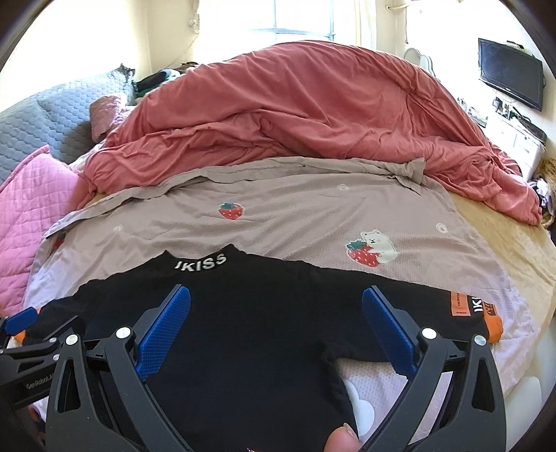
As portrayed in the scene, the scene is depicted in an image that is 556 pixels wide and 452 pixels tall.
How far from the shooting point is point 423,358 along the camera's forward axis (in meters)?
0.05

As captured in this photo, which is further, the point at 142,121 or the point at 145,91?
the point at 145,91

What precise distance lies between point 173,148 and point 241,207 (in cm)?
30.2

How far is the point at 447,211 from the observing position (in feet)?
1.43

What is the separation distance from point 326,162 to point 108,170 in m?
0.69

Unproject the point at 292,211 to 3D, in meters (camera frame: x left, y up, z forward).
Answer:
(-0.035, 0.036, 0.455)

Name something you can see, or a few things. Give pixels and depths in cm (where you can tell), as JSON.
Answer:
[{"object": "bed", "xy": [514, 243]}, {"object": "black shirt", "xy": [250, 330], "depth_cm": 26.8}, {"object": "rumpled coral duvet", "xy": [295, 115], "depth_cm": 58.2}, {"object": "grey strawberry-print cover", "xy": [295, 216], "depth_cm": 44.6}]

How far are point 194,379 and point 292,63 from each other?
0.76m

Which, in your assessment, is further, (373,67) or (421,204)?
(373,67)

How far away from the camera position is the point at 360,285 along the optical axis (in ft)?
1.01

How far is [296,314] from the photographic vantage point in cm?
28.3

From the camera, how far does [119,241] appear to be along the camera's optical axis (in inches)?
15.79

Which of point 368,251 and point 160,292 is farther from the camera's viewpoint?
point 368,251

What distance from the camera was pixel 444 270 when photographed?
30.9 cm

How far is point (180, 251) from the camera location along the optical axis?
385mm

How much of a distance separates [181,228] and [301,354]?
347 mm

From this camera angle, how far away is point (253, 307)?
29.4cm

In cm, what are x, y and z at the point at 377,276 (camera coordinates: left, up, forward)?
(-16.6, -7.8, 31.7)
